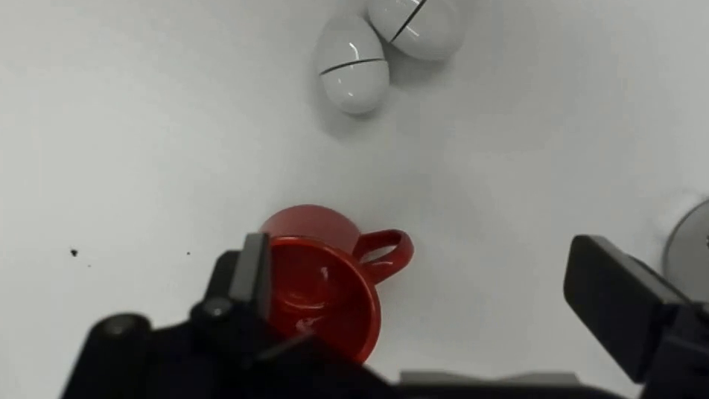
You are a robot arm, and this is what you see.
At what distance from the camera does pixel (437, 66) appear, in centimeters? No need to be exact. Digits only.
34
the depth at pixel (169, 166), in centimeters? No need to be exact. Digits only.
37
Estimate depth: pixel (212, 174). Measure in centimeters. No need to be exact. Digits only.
37
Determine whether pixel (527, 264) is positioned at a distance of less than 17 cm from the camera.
nope
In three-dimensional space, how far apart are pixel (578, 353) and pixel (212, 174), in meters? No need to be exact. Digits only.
0.27
